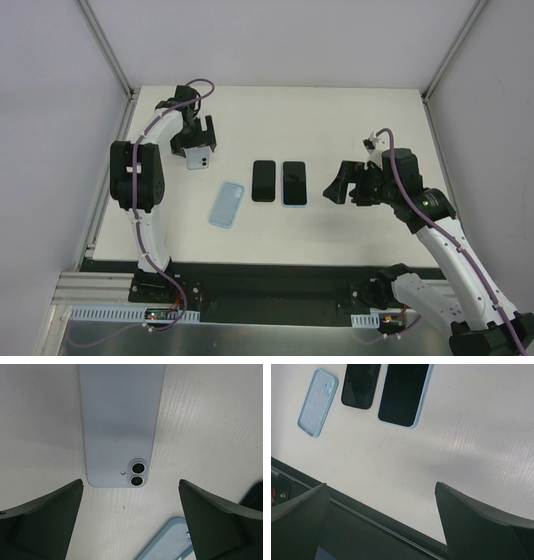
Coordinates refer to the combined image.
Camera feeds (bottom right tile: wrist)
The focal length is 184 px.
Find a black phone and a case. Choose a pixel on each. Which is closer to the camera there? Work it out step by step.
Black phone: pixel (363, 377), depth ≈ 36.0 cm
Case: pixel (317, 402), depth ≈ 43.7 cm
Compare the depths: 36.0 < 43.7
Closer to the camera: black phone
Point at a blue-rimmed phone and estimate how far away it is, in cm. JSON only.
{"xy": [405, 387], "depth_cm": 32.0}
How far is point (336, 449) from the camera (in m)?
0.423
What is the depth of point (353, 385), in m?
0.372
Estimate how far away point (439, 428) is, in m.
0.308
